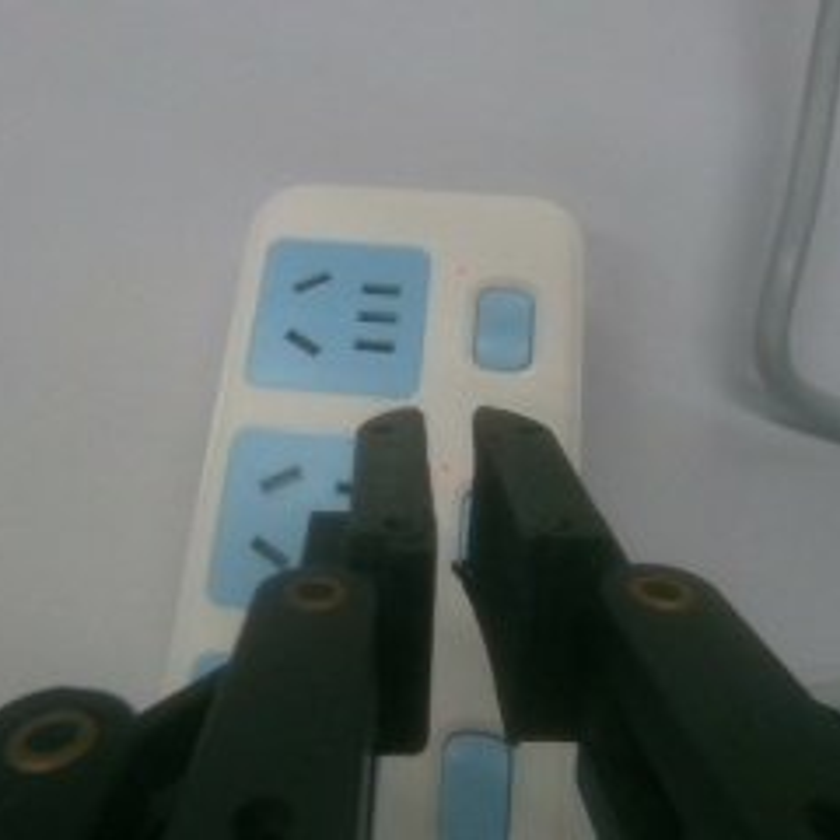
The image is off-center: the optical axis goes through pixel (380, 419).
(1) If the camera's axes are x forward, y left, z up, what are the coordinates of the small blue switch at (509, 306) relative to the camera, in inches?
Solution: 6.0, -1.0, 0.9
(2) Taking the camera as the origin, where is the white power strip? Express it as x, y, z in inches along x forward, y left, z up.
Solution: 6.1, -0.2, 1.0
